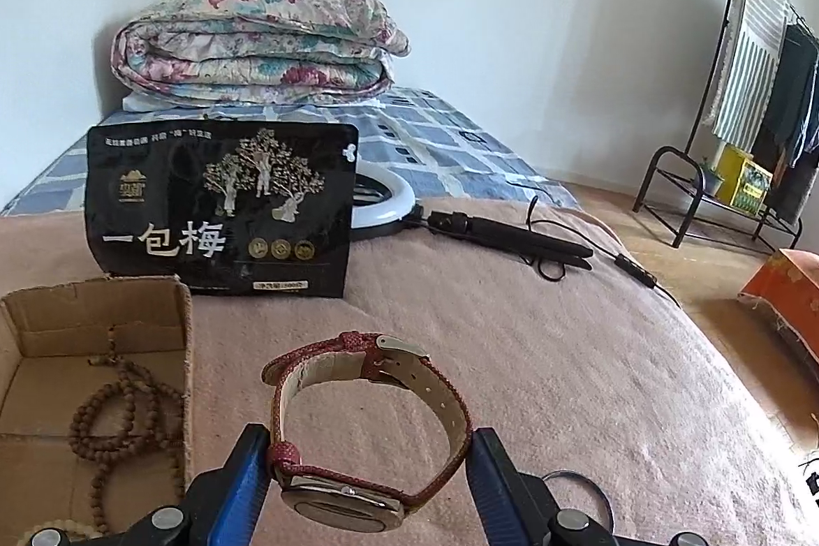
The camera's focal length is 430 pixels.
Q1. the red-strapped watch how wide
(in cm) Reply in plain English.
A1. The true width of the red-strapped watch is 5.6 cm.

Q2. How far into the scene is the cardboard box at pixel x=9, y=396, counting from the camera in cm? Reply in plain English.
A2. The cardboard box at pixel x=9, y=396 has a depth from the camera of 23.8 cm.

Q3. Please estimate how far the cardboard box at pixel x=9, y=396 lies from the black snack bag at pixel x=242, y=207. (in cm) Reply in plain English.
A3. The estimated distance from the black snack bag at pixel x=242, y=207 to the cardboard box at pixel x=9, y=396 is 24.5 cm.

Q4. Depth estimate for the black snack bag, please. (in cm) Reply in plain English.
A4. From the look of it, the black snack bag is 33.6 cm from the camera.

